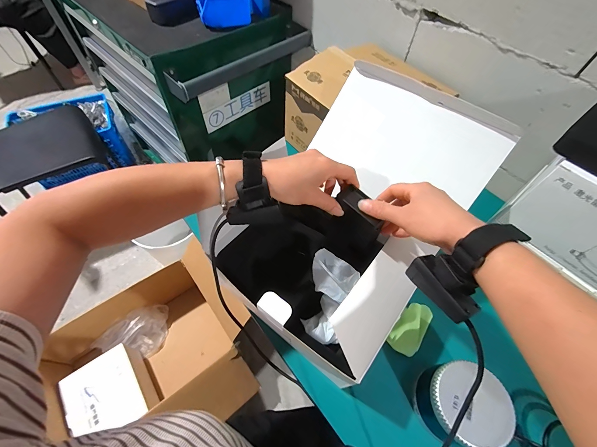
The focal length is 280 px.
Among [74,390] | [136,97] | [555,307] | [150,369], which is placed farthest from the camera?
[136,97]

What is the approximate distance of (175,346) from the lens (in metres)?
1.123

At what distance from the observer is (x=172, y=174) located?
292 mm

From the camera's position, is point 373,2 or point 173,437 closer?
point 173,437

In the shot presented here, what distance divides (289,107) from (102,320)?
1.007 meters

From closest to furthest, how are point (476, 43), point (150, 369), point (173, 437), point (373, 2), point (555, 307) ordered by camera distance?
point (555, 307) → point (173, 437) → point (476, 43) → point (373, 2) → point (150, 369)

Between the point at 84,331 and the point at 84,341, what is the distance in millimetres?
111

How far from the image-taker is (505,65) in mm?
512

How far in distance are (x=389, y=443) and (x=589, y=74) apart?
25.40 inches

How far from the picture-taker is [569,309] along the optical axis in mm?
189

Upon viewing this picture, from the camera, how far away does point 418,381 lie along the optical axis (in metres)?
0.425

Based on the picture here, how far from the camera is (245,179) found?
12.12 inches

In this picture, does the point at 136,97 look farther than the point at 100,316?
Yes

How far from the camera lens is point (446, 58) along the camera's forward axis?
584mm

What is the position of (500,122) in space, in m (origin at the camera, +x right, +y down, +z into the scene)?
(0.276, -0.139, 0.379)

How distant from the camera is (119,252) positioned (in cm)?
136.9

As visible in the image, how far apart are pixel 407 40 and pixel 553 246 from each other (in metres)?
0.514

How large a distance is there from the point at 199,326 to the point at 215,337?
84 millimetres

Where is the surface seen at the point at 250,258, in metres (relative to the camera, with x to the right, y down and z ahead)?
(-0.081, 0.059, 0.469)

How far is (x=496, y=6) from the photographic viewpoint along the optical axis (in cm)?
47.8

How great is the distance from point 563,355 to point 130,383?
117.7 cm

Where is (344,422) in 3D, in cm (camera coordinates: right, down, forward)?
(6.8, 29.6, 41.0)
